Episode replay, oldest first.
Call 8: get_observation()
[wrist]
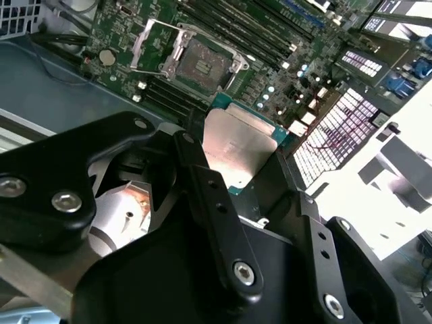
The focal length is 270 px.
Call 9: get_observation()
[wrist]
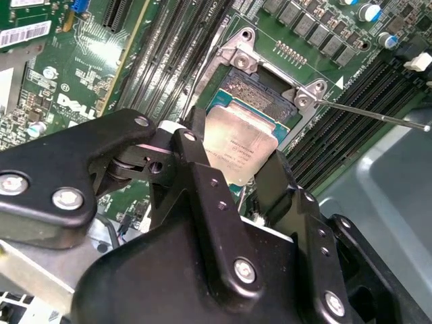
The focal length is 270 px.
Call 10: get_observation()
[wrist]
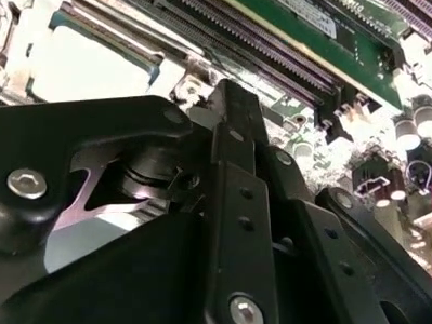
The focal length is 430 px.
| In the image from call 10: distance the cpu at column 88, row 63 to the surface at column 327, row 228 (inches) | 4 |
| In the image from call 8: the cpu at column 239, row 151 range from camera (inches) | 6 |
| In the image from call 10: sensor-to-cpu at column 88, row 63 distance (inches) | 6 |
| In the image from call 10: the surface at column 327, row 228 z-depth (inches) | 4 |
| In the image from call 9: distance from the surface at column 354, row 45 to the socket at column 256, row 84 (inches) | 2 |
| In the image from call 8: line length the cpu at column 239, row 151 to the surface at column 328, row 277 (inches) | 3 |
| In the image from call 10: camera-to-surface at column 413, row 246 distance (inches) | 7 |
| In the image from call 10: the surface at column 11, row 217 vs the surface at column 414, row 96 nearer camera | surface at column 11, row 217 |
